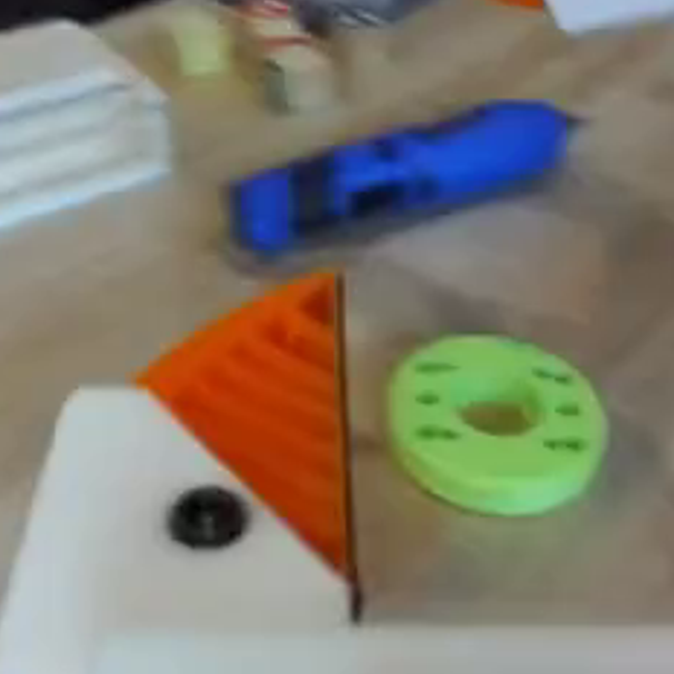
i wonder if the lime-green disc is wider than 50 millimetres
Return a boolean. true
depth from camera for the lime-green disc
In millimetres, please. 453 millimetres
